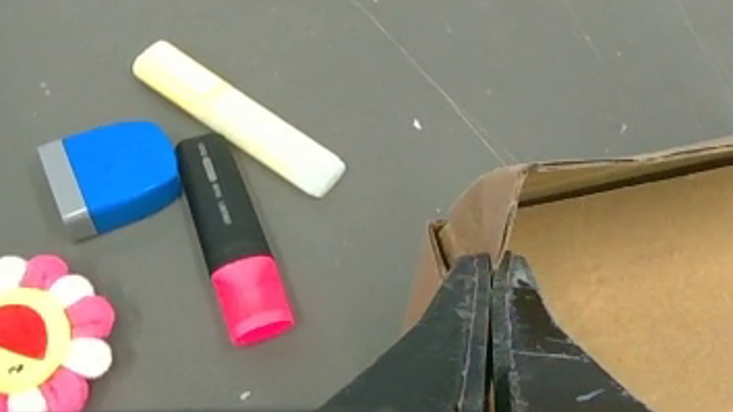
As the wrist camera sees it, which direction, left or right, takes the gripper away from contact with the blue eraser located at <110, 172>? Return JSON. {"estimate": "right"}
Using column numbers that increase to the right, is the column of the marker located at <235, 245> the smaller number compared with the blue eraser located at <110, 172>? Return JSON. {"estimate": "no"}
If the camera had to dodge the marker located at <235, 245>, which way should it dodge, right or left? Return JSON. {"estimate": "right"}
